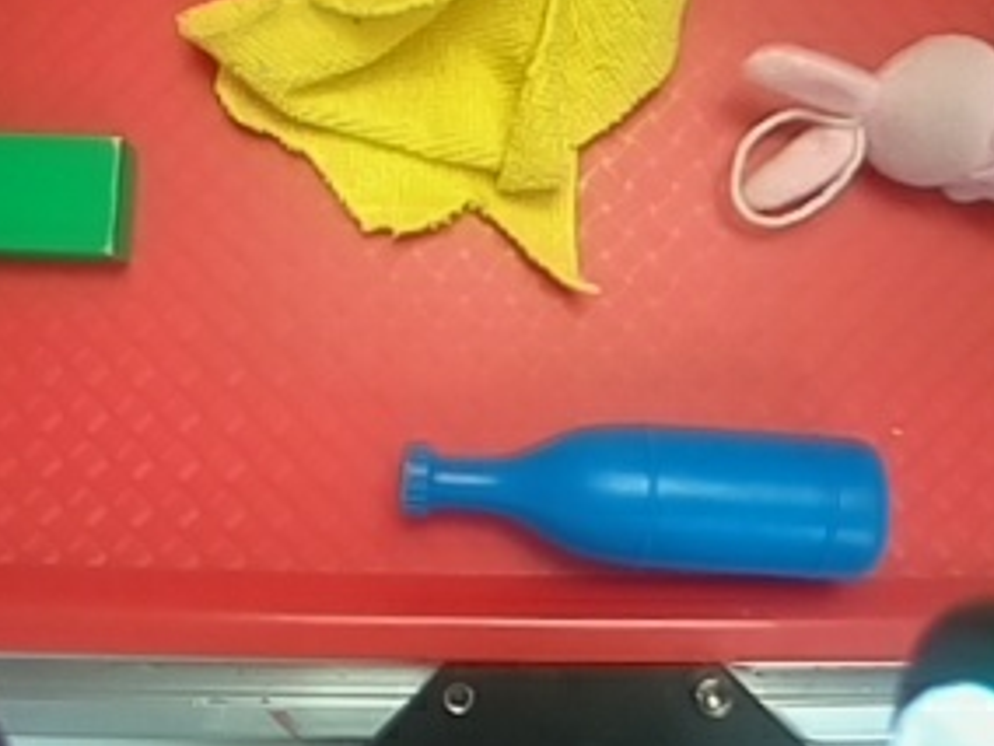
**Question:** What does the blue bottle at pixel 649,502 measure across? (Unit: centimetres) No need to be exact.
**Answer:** 3 cm

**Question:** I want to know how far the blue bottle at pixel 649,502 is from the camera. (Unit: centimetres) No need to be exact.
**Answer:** 26 cm

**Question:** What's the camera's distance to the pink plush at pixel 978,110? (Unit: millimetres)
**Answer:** 258 mm

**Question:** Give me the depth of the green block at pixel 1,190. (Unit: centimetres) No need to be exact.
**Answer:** 27 cm

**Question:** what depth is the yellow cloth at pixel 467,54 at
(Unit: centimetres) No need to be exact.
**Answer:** 27 cm

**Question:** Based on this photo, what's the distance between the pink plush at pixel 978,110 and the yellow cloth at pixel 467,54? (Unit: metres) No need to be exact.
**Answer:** 0.12 m

